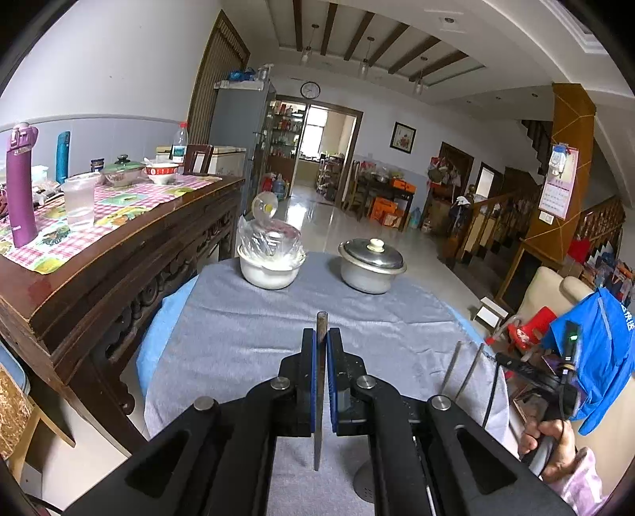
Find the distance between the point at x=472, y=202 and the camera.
275.0 centimetres.

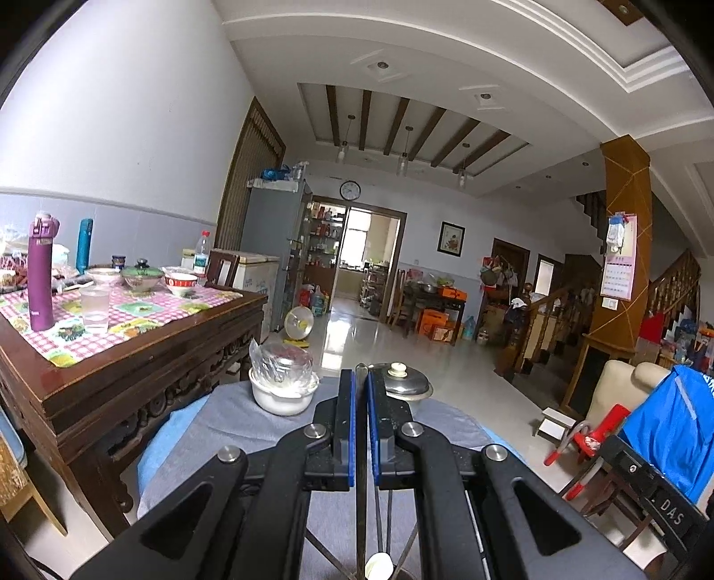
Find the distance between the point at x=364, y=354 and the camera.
307.0 centimetres.

